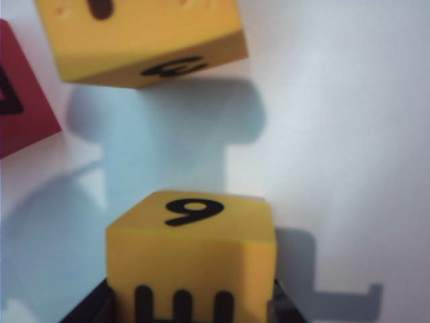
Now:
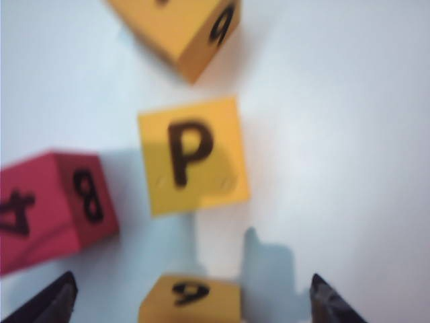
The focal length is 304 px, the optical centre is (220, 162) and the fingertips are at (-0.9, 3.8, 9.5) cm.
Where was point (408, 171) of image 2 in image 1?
out of view
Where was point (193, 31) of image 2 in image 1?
out of view
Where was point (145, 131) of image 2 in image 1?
out of view
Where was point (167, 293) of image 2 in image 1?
[159, 210]
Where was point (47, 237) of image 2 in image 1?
out of view
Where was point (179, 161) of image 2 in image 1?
out of view
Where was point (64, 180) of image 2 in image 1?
out of view
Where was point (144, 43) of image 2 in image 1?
out of view
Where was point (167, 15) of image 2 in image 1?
out of view
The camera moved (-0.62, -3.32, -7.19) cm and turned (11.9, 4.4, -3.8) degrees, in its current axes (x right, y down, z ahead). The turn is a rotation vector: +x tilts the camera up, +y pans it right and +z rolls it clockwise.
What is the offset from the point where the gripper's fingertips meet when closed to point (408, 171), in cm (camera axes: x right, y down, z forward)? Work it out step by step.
Same point in image 1: out of view, so can't triangulate
Depth by eye: about 19.1 cm
Right of the camera = (x - centre x) * depth / focal length = (408 - 220) * 19.1 / 304 = 11.8 cm
Down from the camera = (y - centre y) * depth / focal length = (171 - 162) * 19.1 / 304 = 0.6 cm
Offset = (right, down, depth) - fingertips = (11.8, 0.6, 19.1) - (-0.9, 3.8, 9.5) = (12.7, -3.2, 9.6) cm
If I closed now, would that point be between the fingertips? no
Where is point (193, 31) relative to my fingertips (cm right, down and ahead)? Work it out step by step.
Same point in image 1: out of view, so can't triangulate
Depth by eye: about 14.8 cm
Right of the camera = (x - centre x) * depth / focal length = (193 - 220) * 14.8 / 304 = -1.3 cm
Down from the camera = (y - centre y) * depth / focal length = (31 - 162) * 14.8 / 304 = -6.4 cm
Offset = (right, down, depth) - fingertips = (-1.3, -6.4, 14.8) - (-0.9, 3.8, 9.5) = (-0.4, -10.2, 5.3) cm
If I closed now, would that point be between the fingertips? no
